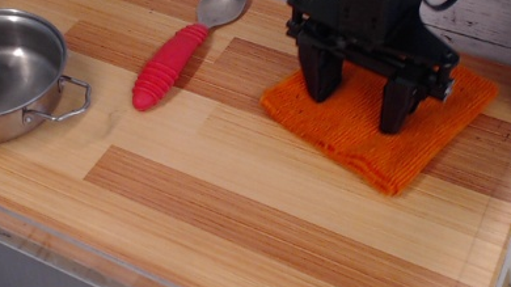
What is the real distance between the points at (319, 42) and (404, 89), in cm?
6.0
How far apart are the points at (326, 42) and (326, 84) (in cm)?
3.4
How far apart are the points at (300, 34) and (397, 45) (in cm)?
6.4
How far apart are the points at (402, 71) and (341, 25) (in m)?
0.04
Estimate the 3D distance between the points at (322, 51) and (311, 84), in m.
0.02
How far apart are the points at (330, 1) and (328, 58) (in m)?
0.03
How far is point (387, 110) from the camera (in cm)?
44.8
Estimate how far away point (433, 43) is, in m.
0.43
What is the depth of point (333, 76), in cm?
49.1
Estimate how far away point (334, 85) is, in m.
0.50
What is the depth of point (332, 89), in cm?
49.8
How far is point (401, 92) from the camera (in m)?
0.43
